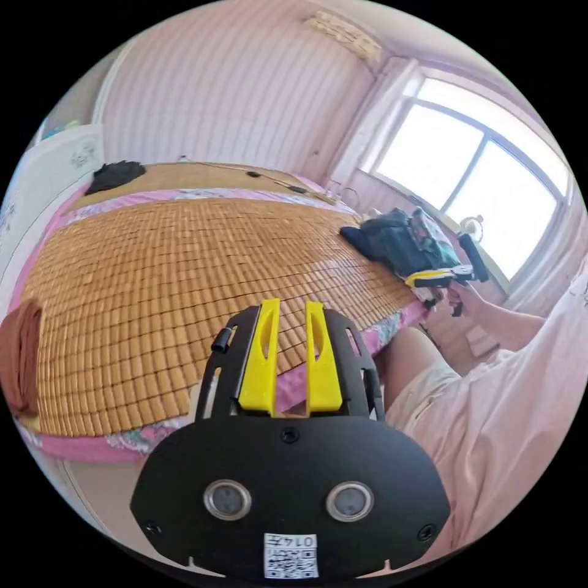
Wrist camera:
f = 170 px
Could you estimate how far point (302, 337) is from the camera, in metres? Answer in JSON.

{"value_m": 0.329}

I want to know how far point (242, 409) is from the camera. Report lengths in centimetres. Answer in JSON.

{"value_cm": 6.0}

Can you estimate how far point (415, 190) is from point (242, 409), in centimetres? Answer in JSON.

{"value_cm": 212.4}

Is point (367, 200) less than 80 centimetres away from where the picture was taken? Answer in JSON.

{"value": false}

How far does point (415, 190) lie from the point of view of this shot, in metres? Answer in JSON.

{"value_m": 1.310}

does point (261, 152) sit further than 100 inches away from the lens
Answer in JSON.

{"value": false}

